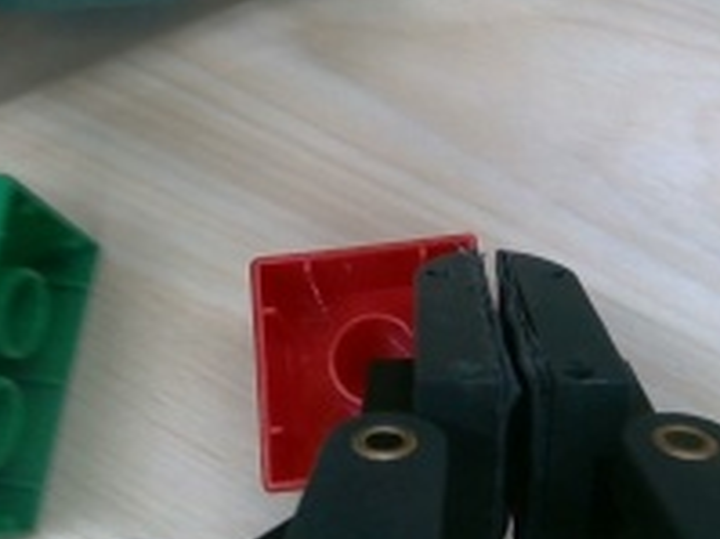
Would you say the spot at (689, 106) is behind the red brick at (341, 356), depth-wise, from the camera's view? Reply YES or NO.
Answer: YES
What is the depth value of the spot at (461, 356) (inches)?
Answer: Estimated at 3.0 in.
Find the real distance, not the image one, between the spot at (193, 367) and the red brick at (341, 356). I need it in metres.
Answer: ~0.041 m
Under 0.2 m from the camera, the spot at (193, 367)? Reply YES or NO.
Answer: YES
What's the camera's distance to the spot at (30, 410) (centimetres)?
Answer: 12.3 cm or so.
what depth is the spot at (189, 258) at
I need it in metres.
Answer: Looks like 0.135 m.
